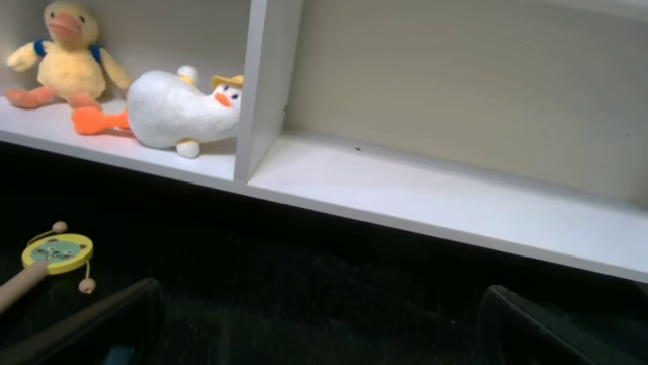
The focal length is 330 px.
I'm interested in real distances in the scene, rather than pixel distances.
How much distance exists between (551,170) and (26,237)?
63.8cm

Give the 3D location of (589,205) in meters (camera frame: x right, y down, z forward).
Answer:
(0.368, 0.027, 0.452)

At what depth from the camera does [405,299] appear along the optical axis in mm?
337

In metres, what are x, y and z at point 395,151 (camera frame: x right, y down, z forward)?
(0.106, -0.049, 0.481)

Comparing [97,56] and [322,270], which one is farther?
[97,56]

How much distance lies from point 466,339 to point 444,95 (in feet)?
0.976

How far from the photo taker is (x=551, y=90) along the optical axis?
16.85 inches

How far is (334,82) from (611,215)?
408mm

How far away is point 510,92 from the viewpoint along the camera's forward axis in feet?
1.421

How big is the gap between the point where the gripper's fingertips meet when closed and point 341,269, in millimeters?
266

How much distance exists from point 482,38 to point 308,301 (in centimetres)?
37.3

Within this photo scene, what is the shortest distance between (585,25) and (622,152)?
0.186m

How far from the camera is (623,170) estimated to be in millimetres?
466

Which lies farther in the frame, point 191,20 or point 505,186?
point 505,186

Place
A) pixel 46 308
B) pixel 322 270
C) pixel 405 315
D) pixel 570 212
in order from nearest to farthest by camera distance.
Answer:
pixel 46 308 < pixel 405 315 < pixel 322 270 < pixel 570 212

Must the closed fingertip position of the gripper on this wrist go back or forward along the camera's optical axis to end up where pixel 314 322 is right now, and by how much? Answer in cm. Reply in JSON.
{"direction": "forward", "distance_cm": 19.1}

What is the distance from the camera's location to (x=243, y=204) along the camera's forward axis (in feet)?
1.416

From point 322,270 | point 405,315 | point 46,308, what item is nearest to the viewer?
point 46,308

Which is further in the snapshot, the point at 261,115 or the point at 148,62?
the point at 148,62

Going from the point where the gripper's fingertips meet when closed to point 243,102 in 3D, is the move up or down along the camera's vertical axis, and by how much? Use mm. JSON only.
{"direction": "up", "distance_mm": 101}

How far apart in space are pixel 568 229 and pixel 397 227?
8.40 inches

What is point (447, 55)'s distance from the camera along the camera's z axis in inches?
16.53

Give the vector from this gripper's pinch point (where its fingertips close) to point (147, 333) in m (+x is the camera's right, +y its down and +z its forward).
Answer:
(-0.047, 0.009, -0.012)

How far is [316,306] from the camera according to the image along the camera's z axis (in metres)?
0.307

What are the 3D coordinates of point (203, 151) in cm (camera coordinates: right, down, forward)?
(-12.6, -3.6, 35.1)

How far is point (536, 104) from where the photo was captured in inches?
17.21

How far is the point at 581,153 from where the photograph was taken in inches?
18.12
